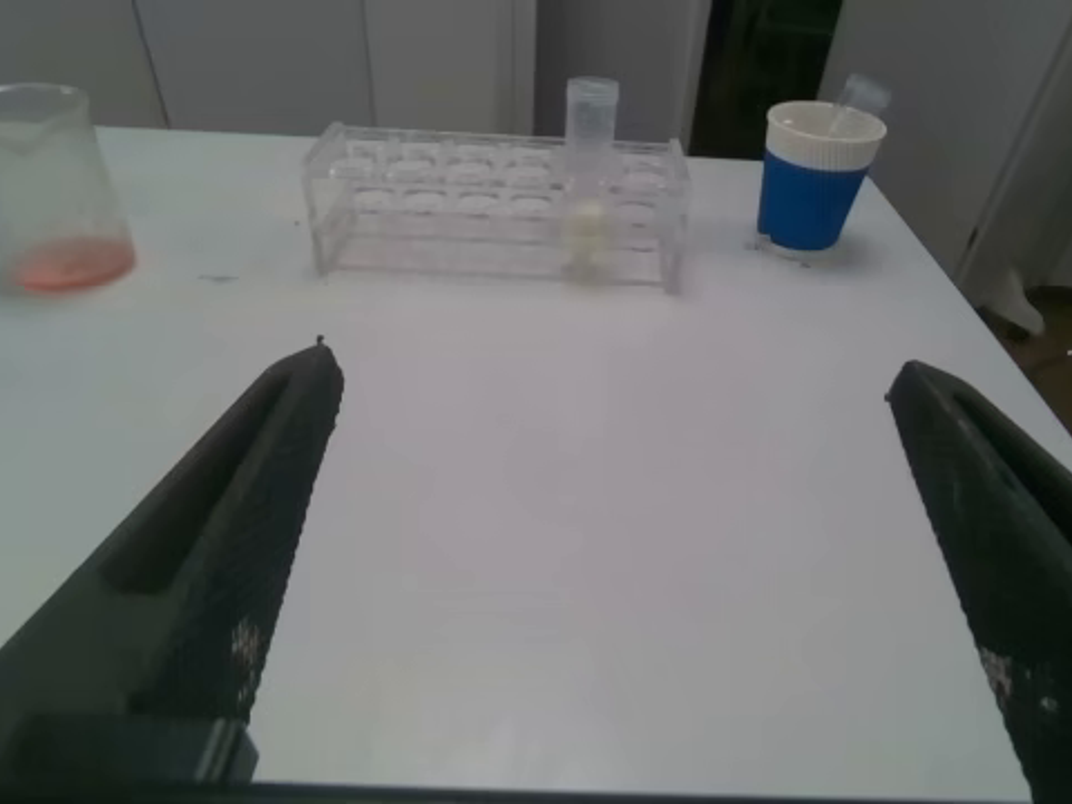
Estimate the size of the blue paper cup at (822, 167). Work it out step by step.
Real size ≈ 10.2 cm
Endpoints: (814, 249), (829, 103)
Apparent size = sqrt((829 - 814)^2 + (249 - 103)^2) = 147 px
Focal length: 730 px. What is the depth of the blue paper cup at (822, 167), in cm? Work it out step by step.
Distance from the camera = focal length * real size / apparent size = 730 * 10.2 / 147 = 50.7 cm
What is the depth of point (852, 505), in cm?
33.4
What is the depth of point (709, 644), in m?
0.28
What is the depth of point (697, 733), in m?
0.25
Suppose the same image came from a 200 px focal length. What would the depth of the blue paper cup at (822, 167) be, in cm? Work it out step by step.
Distance from the camera = focal length * real size / apparent size = 200 * 10.2 / 147 = 13.9 cm
